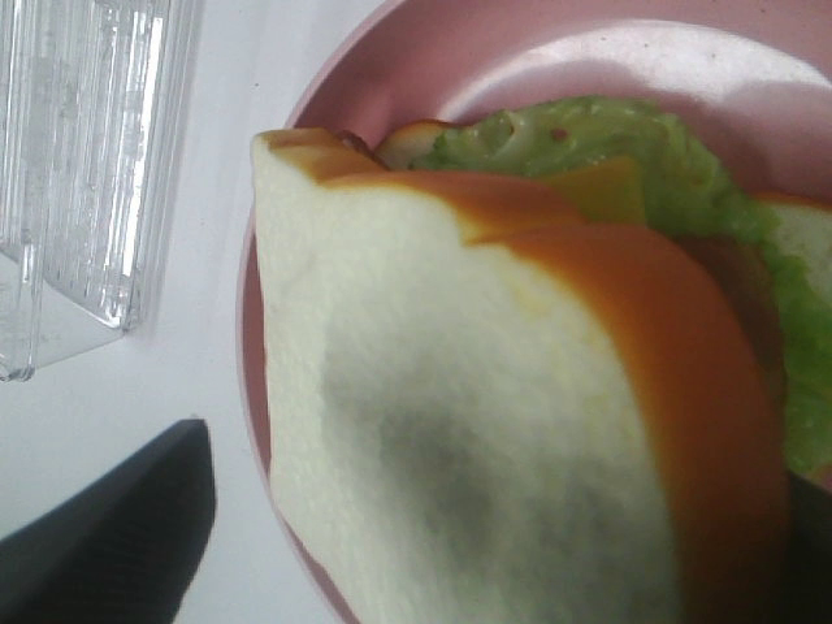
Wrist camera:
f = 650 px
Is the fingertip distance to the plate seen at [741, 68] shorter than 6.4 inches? yes
